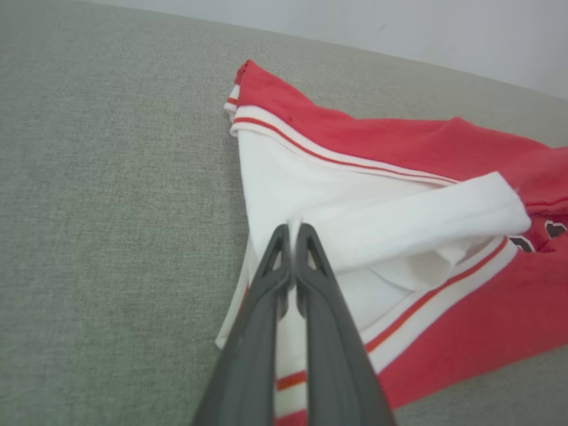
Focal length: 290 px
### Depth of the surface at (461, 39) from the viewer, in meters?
About 0.546 m.

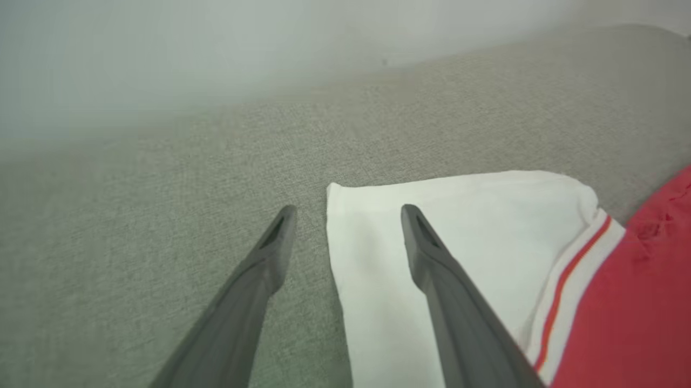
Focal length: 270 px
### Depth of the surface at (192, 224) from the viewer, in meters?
About 0.129 m.

